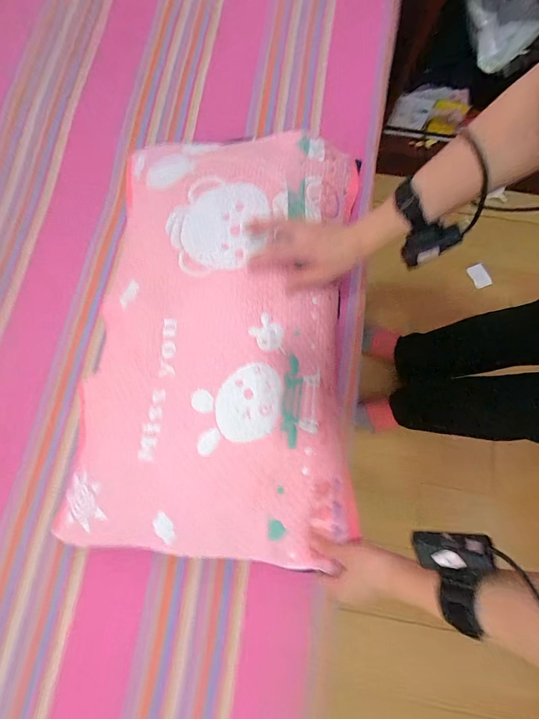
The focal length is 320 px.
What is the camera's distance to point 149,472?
0.45 m

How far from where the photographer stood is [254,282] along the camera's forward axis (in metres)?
0.48

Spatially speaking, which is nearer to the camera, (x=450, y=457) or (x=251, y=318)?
(x=251, y=318)

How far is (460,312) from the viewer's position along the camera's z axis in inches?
54.26

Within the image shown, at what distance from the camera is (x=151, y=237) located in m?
0.54

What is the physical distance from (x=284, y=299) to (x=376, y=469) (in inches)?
32.02

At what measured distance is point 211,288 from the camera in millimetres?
488

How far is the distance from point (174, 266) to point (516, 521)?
1139mm

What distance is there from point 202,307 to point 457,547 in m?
0.42

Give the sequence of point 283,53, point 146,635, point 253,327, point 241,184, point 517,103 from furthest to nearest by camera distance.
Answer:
point 283,53, point 146,635, point 241,184, point 253,327, point 517,103

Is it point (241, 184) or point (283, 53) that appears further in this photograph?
point (283, 53)

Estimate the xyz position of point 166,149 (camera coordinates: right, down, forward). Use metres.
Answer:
(-0.206, -0.412, 0.608)

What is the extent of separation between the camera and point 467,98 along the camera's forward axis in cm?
104.1

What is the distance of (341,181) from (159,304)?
15.40 inches

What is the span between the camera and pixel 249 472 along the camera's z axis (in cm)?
44.6

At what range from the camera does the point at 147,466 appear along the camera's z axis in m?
0.45

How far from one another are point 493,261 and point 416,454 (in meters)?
0.80

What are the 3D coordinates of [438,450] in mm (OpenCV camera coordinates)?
(536, 293, 1085)

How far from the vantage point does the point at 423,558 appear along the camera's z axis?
1.180 ft

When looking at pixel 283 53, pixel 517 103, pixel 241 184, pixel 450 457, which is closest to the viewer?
pixel 517 103

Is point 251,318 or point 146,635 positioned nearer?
point 251,318

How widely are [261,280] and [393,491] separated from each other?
34.91 inches

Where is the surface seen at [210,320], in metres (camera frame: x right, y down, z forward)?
(-0.093, -0.059, 0.476)
